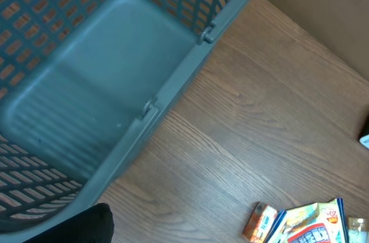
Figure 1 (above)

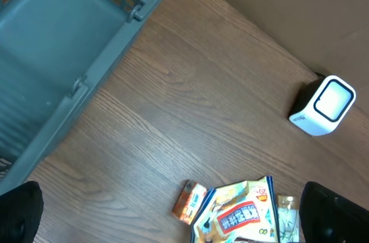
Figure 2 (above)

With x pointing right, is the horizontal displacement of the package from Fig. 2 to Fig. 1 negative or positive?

positive

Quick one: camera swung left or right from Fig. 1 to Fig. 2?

right

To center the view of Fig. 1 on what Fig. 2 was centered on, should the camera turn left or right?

right

